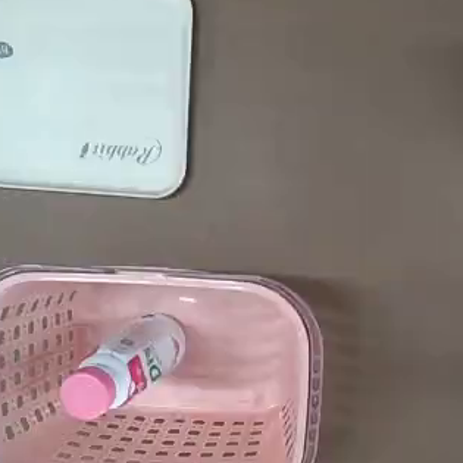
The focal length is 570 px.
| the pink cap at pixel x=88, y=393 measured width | 4.0 cm |
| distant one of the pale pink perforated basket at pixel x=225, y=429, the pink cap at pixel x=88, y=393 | The pale pink perforated basket |
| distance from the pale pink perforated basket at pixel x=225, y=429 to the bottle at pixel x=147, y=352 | 14.5 cm |
